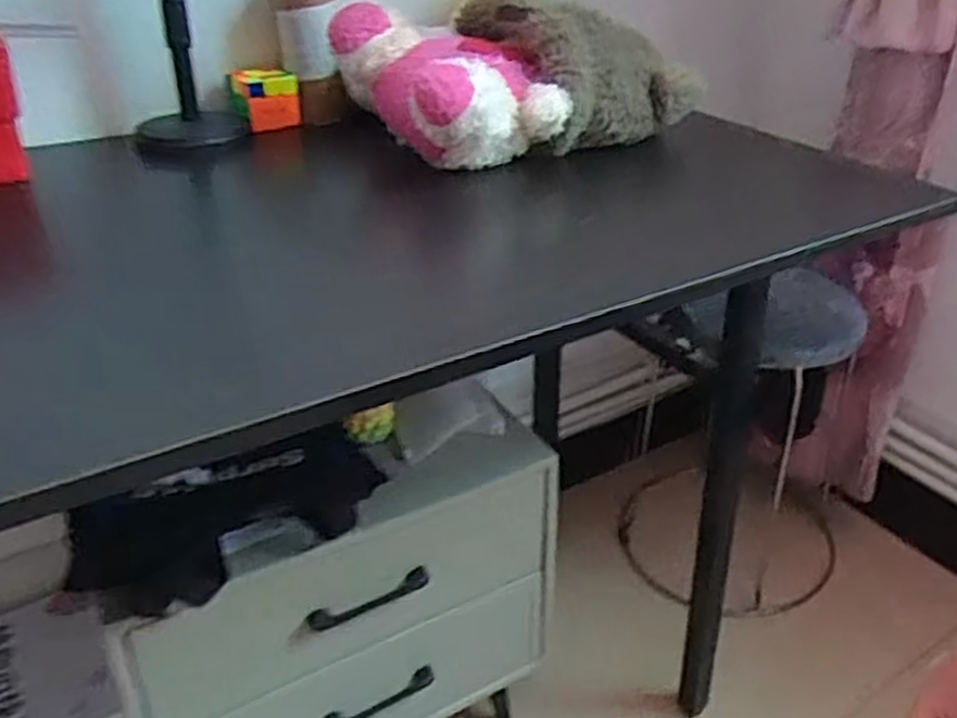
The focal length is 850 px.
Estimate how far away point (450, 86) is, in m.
0.794
